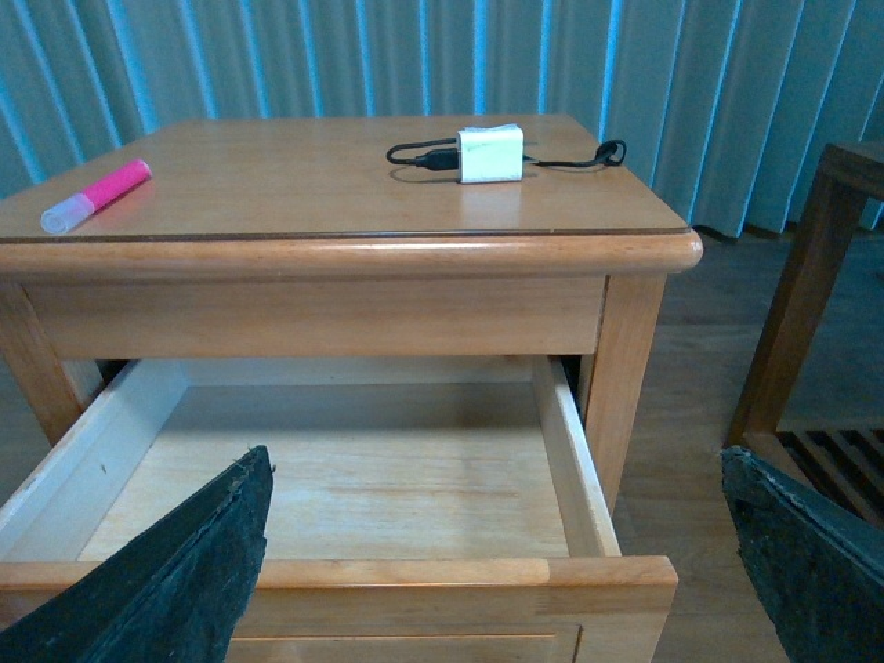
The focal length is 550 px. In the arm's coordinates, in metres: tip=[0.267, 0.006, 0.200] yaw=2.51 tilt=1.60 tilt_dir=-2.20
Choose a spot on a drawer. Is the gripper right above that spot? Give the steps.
Drawer: at (569, 464)
Spot straight below the gripper: below the image
Error right in the image ~ 0.069 m
Error up in the image ~ 0.200 m
Image right, in the arm's axes = (cos(yaw), sin(yaw)) = (cos(2.51), sin(2.51)) = (-0.807, 0.590)
Image up, in the arm's axes = (-sin(yaw), cos(yaw)) = (-0.590, -0.807)
Move = error right * image right + error up * image up = 0.069 * (-0.807, 0.590) + 0.200 * (-0.590, -0.807) = (-0.174, -0.121) m
New position = tip + move = (0.267, 0.006) + (-0.174, -0.121) = (0.093, -0.115) m
Length of the move = sqrt((-0.174)**2 + (-0.121)**2) = 0.212 m
Lined up (within 0.02 m)? 0.212 >= 0.02, so no
